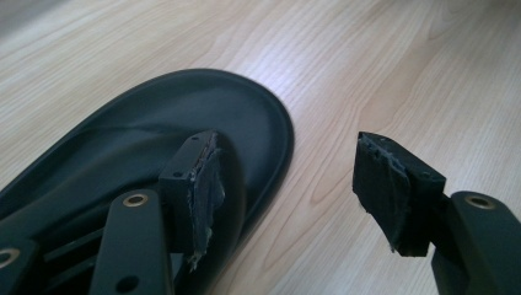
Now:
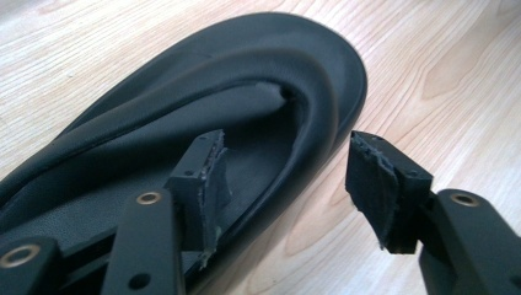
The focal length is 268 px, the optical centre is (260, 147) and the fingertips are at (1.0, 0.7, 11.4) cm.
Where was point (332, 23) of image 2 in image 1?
[261, 68]
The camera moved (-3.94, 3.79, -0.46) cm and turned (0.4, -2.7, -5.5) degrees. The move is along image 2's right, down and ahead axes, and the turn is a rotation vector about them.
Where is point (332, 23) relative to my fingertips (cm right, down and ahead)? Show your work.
Match in image 1: (261, 68)
Lens distortion: small
Corrected for the turn = (261, 68) rotated by (-0.4, 2.7, 5.5) degrees = (281, 71)
Disparity in x = 281 - 332 = -51 px
Pixels from centre = 281 - 260 = 21 px
Depth = (focal length * move right - pixels from centre * move ahead) / disparity = (268 * (-3.94) - 21 * (-0.46)) / (-51) = (-1055.92 - (-9.66)) / (-51) = -1046.26 / (-51) = 20.5 cm
Right of the camera = (x - centre x) * depth / focal length = (332 - 260) * 20.5 / 268 = 5.5 cm
Down from the camera = (y - centre y) * depth / focal length = (23 - 147) * 20.5 / 268 = -9.5 cm
Offset = (right, down, depth) - fingertips = (5.5, -9.5, 20.5) - (1.0, 0.7, 11.4) = (4.5, -10.2, 9.1) cm
Would closing now pinch that exact spot? no
